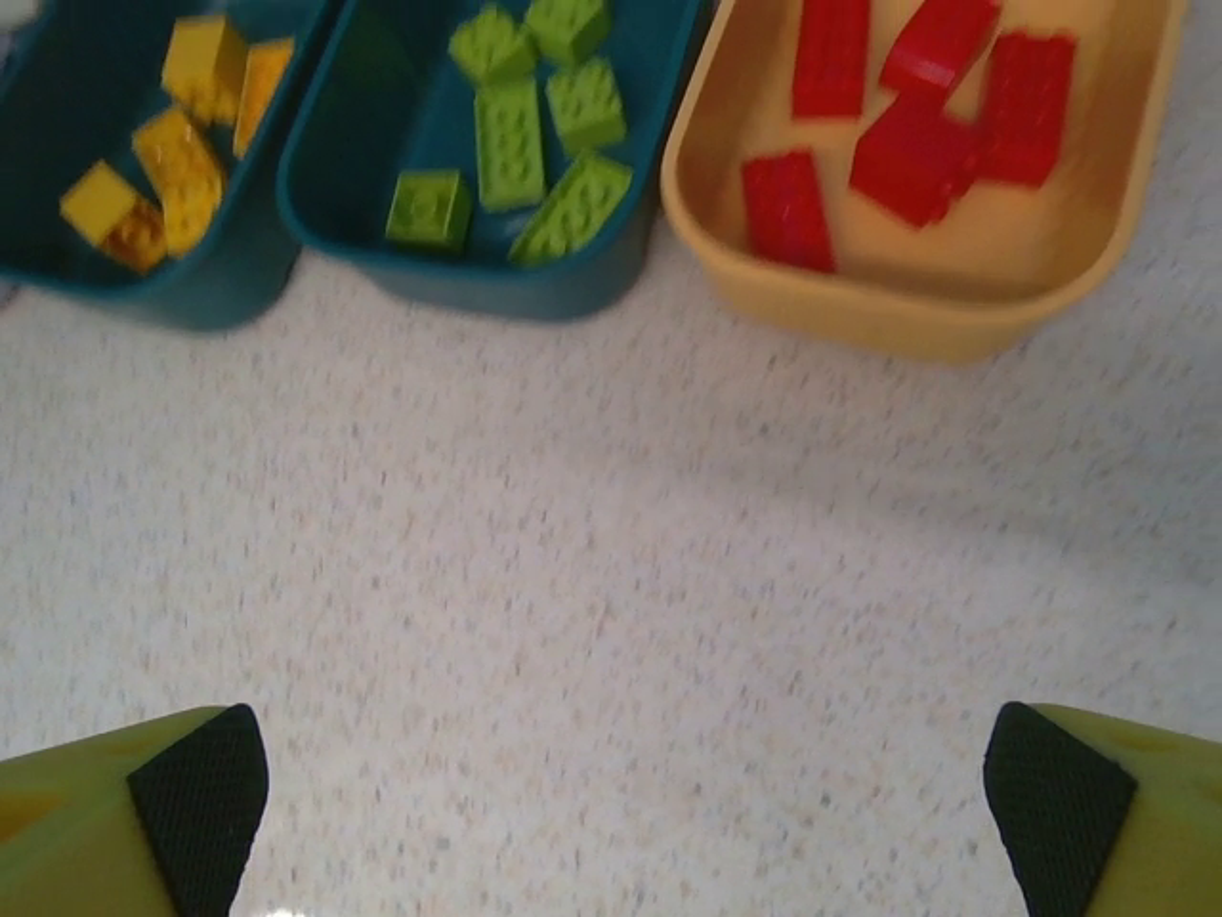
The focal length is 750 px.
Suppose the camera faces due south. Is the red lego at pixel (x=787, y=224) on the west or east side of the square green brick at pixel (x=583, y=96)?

West

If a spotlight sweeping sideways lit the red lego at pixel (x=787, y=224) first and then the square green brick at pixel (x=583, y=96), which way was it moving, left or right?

Left

